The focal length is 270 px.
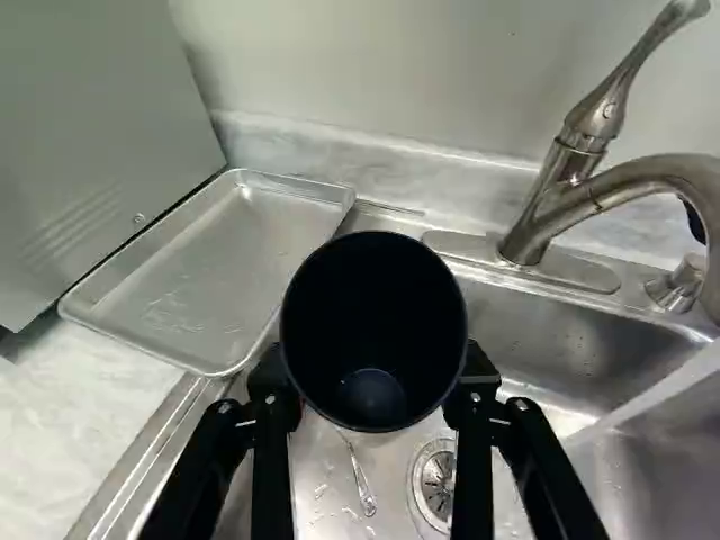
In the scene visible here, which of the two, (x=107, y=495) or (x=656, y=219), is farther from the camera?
(x=656, y=219)

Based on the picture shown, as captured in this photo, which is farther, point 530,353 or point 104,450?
point 530,353

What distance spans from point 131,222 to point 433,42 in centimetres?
42.6

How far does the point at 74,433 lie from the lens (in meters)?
0.22

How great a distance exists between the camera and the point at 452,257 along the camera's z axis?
0.36 metres

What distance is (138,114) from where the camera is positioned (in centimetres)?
30.6

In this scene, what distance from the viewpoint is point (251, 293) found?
0.32 m

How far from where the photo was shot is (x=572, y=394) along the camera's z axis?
1.371 feet

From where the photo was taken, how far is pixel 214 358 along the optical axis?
263 millimetres

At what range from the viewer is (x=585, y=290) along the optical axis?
33.5 centimetres

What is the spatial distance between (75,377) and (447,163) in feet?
1.62

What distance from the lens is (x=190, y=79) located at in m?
0.35

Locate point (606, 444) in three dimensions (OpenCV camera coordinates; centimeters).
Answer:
(35.7, 24.7, 39.3)

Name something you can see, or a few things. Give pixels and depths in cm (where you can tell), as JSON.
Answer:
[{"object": "dark cup", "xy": [374, 336], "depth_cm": 18.8}, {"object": "water", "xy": [654, 399]}, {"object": "sink", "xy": [529, 327], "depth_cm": 37.4}, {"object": "metal tray", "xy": [225, 264], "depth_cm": 35.1}, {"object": "faucet", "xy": [551, 209], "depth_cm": 27.2}]

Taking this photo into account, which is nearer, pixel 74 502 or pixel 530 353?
pixel 74 502

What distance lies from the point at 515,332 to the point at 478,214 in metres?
0.18

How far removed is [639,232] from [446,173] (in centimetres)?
27.8

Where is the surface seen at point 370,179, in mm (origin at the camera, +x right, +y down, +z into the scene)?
(1, -163, 430)
